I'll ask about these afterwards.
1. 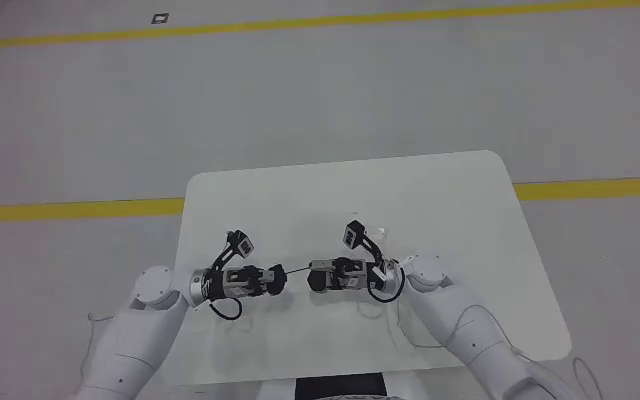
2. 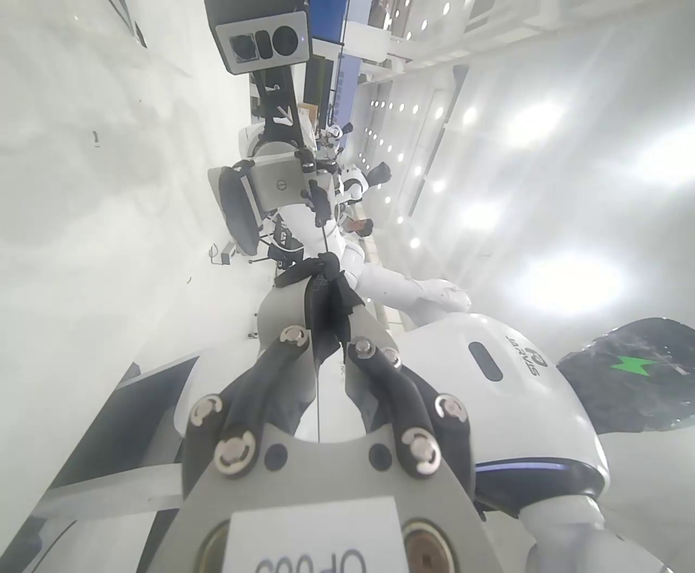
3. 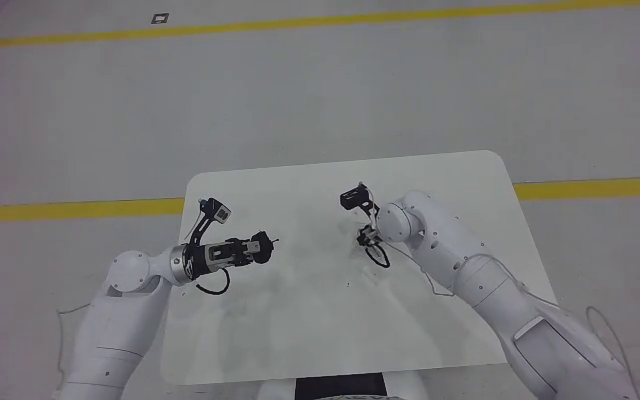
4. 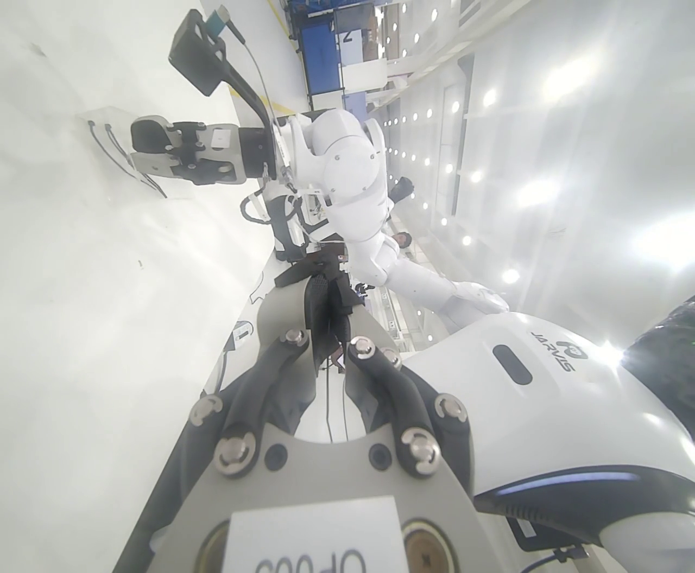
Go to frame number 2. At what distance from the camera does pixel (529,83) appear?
4.0 m.
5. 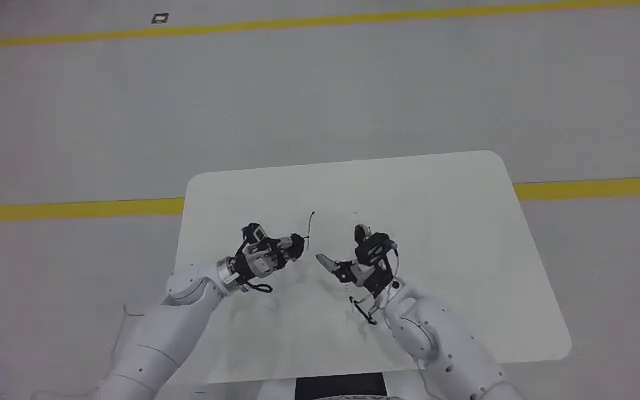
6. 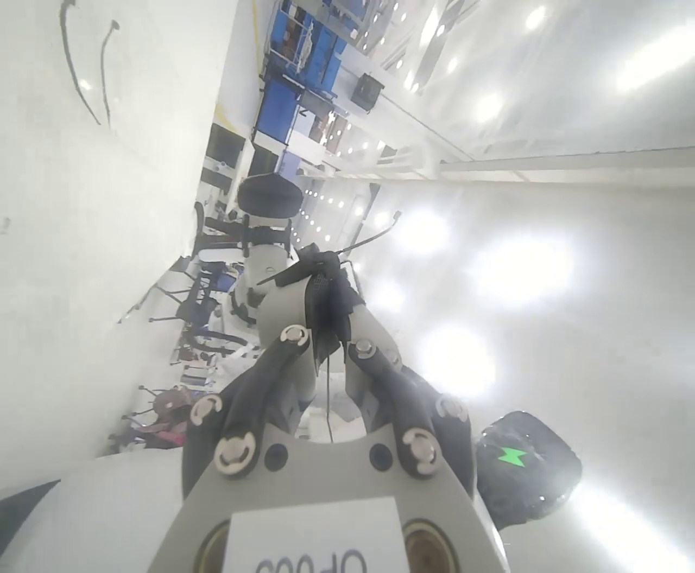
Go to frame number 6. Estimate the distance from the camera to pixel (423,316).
5.2 m.
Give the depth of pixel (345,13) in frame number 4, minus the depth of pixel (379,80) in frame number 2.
-1.8 m.
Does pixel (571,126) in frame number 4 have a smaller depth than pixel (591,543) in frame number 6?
No.
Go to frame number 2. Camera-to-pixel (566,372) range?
0.5 m.
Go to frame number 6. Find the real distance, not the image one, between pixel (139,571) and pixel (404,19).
7.0 m.
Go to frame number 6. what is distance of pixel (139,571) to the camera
0.2 m.
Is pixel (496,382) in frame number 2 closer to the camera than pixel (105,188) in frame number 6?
No.
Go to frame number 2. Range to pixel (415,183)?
5.8 m.
